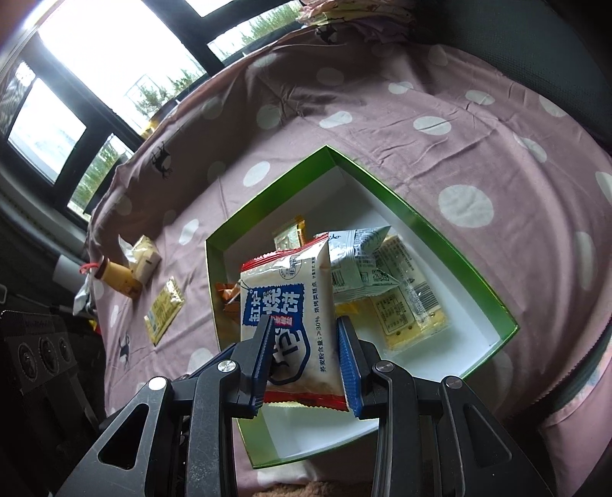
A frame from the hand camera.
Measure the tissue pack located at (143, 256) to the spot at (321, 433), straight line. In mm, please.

Straight line: 525 millimeters.

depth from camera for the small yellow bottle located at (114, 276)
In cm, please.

About 44.3 centimeters.

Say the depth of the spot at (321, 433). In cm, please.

It's 17.5 centimeters away.

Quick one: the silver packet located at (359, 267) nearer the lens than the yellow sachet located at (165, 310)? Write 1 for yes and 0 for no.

1

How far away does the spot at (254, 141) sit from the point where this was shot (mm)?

Roughly 519 millimeters from the viewpoint.

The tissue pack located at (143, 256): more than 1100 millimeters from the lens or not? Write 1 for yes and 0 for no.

0

